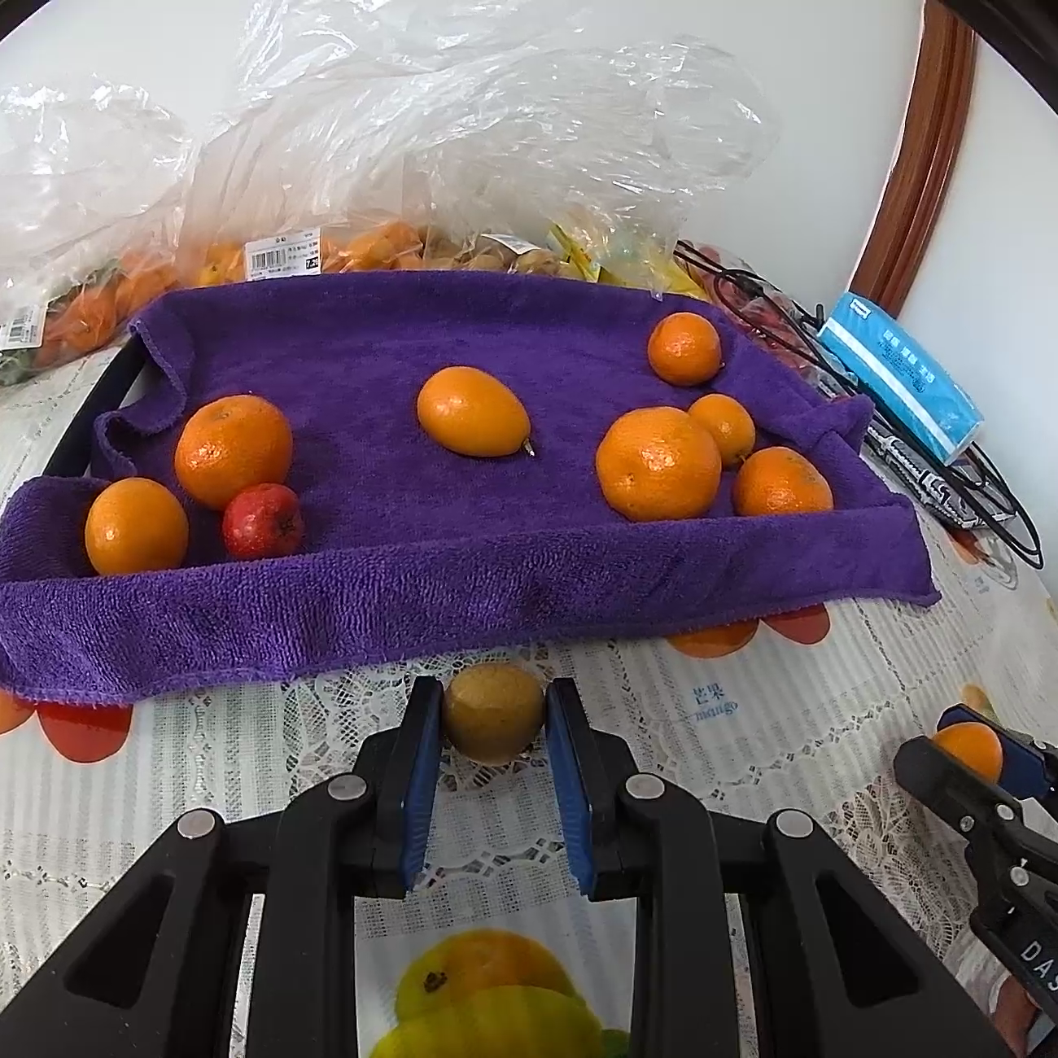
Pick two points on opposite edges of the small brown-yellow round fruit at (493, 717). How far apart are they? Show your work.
Real size ≈ 2.5 cm
Opposite edges: (491, 766), (496, 660)
Apparent size = √((496 − 491)² + (766 − 660)²) = 106 px
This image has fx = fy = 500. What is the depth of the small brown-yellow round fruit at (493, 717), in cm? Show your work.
Distance = focal length × real size ÷ apparent size = 500 × 2.5 ÷ 106 = 11.8 cm
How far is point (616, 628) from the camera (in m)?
0.142
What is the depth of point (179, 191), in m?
0.162
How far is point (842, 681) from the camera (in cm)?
14.9
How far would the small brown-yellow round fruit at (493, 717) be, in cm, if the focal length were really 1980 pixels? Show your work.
Distance = focal length × real size ÷ apparent size = 1980 × 2.5 ÷ 106 = 46.7 cm
